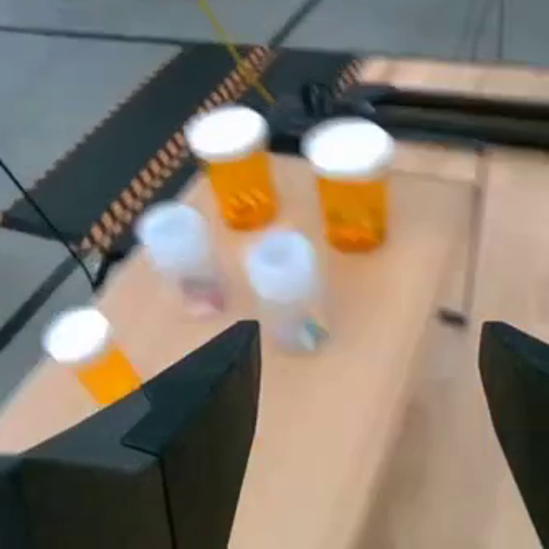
Considering only the image's vertical axis, the way the small orange bottle at (225, 133) lies from the white bottle at (171, 227) is up.
Taking the small orange bottle at (225, 133) as reference, the white cap at (346, 146) appears on the right side in the photo.
For the white bottle at (171, 227) to get to the white cap at (346, 146), it must be dragged across the image to the right.
